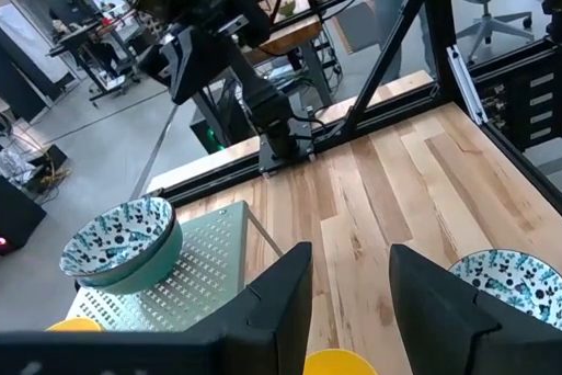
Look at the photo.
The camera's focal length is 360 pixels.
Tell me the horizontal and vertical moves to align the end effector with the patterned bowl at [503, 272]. 19.4 centimeters to the right, 16.0 centimeters down
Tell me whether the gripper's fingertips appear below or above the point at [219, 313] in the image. above
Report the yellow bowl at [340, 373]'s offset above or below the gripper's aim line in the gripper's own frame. 26.5 centimeters down
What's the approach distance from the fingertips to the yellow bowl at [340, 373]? 21.4 centimeters
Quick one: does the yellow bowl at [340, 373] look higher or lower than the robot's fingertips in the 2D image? lower
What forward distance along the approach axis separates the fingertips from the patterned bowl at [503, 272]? 25.7 centimeters
